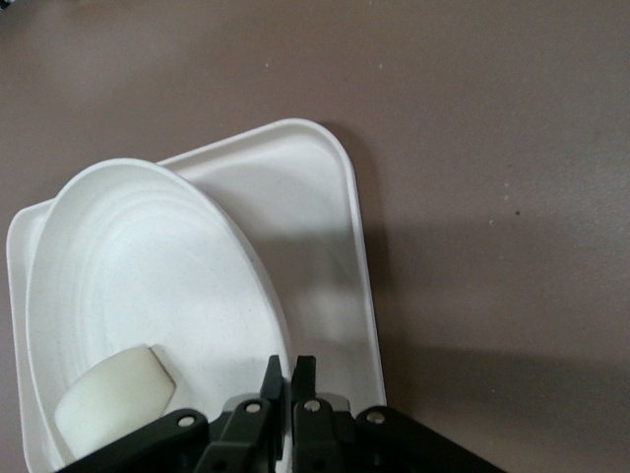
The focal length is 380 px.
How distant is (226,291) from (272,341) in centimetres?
3.4

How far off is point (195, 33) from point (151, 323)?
172 millimetres

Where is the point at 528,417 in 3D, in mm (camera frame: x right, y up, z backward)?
(83, -71, -149)

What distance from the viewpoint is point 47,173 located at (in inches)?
11.90

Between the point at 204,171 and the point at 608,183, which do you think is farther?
the point at 204,171

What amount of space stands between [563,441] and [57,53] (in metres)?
0.398

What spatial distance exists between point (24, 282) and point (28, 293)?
100mm

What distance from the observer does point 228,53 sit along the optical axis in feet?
0.706

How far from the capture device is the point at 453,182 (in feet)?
0.528

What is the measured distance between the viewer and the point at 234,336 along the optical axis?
0.185m

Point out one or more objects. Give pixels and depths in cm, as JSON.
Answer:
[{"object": "tray", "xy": [325, 256], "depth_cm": 18.6}, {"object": "plate", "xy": [149, 286], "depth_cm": 20.9}, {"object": "bun", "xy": [111, 399], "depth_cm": 20.3}]

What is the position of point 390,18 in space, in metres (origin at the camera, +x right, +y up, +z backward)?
(0.033, 0.100, -0.172)

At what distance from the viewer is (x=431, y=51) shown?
0.164 metres

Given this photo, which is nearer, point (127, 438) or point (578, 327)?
point (127, 438)

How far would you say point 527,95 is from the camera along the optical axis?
0.148 meters

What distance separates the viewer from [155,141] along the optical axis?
0.244 m

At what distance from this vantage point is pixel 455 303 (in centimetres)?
16.2

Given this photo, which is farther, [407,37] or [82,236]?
[82,236]
